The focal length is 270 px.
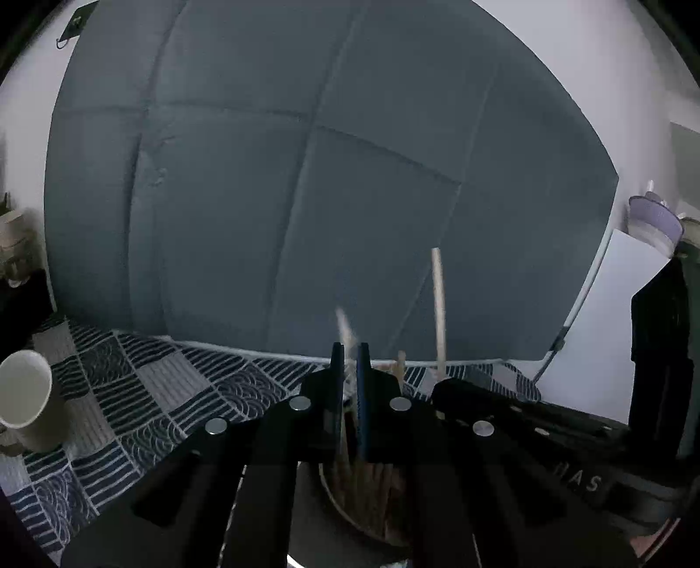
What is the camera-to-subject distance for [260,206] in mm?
277

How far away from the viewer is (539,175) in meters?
0.350

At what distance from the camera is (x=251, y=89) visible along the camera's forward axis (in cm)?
21.2

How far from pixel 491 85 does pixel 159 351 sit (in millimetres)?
601

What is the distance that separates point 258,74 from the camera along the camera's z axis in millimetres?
205

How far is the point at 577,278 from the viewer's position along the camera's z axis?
1.735 ft

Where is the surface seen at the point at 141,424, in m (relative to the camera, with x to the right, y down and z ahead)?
(-0.226, 0.152, 0.196)

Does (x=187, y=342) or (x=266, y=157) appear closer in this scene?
(x=266, y=157)

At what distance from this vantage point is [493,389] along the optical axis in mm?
471

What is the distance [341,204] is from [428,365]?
349 millimetres

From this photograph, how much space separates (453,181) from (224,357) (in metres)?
0.397

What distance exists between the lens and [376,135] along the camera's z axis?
10.60 inches

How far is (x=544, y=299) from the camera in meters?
0.510

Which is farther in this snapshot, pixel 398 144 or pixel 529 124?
pixel 529 124

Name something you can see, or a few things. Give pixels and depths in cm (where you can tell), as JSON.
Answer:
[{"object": "headboard", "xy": [306, 197], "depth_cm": 28.5}, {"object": "mug", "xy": [26, 398]}]

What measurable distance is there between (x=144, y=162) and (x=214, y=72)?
12.6 centimetres

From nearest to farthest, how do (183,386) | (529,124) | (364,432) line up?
(364,432)
(183,386)
(529,124)

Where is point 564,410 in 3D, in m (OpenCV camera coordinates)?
(0.131, 0.077, 0.111)
